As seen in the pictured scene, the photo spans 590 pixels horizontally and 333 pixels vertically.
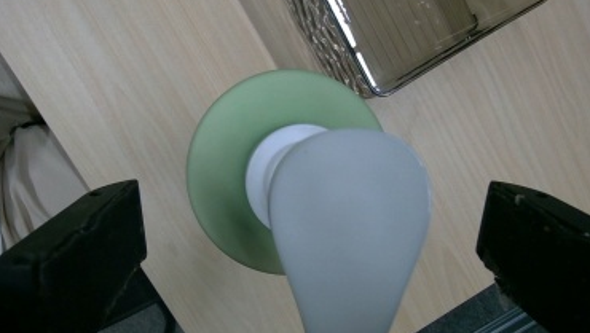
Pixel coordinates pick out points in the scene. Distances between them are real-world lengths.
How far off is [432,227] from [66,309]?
1.090 ft

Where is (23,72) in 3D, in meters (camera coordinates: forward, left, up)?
(0.276, 0.226, 0.078)

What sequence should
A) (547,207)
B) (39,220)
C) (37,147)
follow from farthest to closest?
1. (37,147)
2. (39,220)
3. (547,207)

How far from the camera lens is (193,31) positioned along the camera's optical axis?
294mm

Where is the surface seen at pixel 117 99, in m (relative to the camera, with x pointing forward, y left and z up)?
(0.289, 0.152, 0.057)

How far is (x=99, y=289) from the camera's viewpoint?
7.1 centimetres

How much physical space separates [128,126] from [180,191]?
0.072 m

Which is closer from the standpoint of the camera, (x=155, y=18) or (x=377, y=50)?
(x=155, y=18)

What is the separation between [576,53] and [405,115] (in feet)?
0.605

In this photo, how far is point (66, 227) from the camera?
0.065m

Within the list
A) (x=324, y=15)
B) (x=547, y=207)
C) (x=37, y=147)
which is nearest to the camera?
(x=547, y=207)

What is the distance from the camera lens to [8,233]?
0.309 metres

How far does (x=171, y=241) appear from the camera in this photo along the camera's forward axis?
1.001 ft

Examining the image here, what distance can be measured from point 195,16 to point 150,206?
6.66 inches

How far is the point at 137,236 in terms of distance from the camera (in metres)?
0.087

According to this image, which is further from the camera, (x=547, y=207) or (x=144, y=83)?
(x=144, y=83)

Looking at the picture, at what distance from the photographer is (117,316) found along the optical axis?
42.7 cm

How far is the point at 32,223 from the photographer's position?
12.45 inches

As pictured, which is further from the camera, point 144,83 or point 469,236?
point 469,236

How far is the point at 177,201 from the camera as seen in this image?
303 mm

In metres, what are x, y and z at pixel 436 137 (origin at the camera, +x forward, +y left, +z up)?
(0.334, -0.133, 0.027)

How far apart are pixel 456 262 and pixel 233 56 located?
0.290m

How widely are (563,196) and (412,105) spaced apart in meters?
0.187
